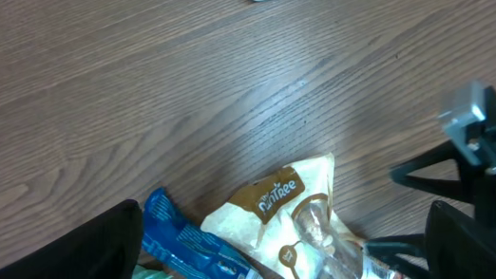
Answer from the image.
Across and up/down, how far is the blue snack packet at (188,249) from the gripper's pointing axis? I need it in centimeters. You'd move 9.1 centimeters left and 18.8 centimeters down.
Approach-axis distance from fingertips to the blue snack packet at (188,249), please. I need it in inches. 5.6 inches from the fingertips.
